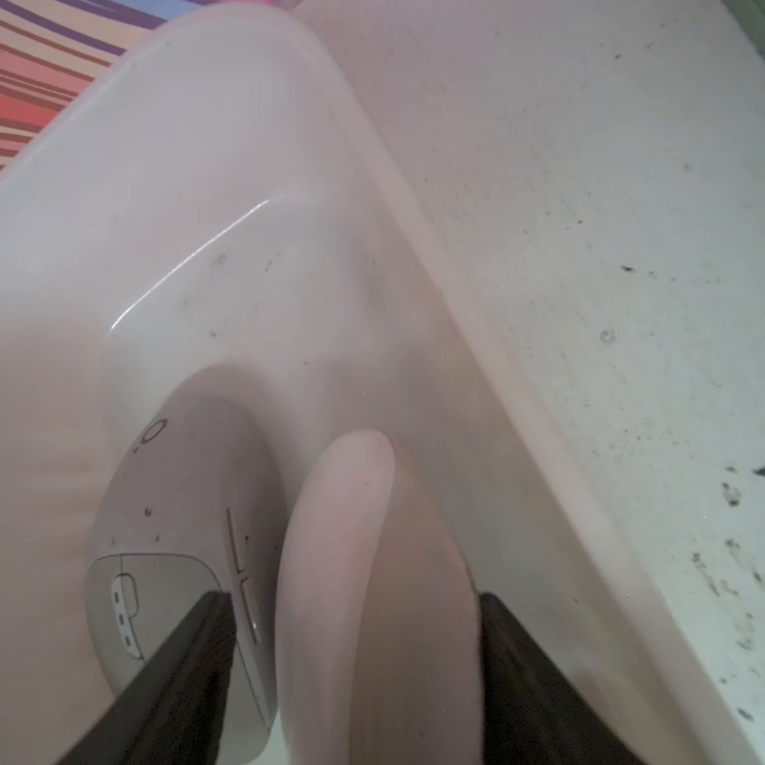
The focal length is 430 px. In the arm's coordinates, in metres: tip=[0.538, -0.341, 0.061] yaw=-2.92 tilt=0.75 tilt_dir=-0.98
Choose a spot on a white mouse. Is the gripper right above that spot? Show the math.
White mouse: pixel (193, 516)
Going straight down, the gripper lands at: (391, 577)
Gap right in the image ≈ -0.045 m
Gap up in the image ≈ 0.019 m
Image right, in the arm's axes = (cos(yaw), sin(yaw)) = (cos(-2.92), sin(-2.92)) = (-0.976, -0.220)
Image up, in the arm's axes = (-sin(yaw), cos(yaw)) = (0.220, -0.976)
Move = gap right × image right + gap up × image up = -0.045 × (-0.976, -0.220) + 0.019 × (0.220, -0.976) = (0.048, -0.009) m
New position = tip + move = (0.538, -0.341) + (0.048, -0.009) = (0.586, -0.350) m
Length of the move = √(0.048² + (-0.009)²) = 0.049 m
Lined up (within 0.02 m)? 0.049 ≥ 0.02, so no
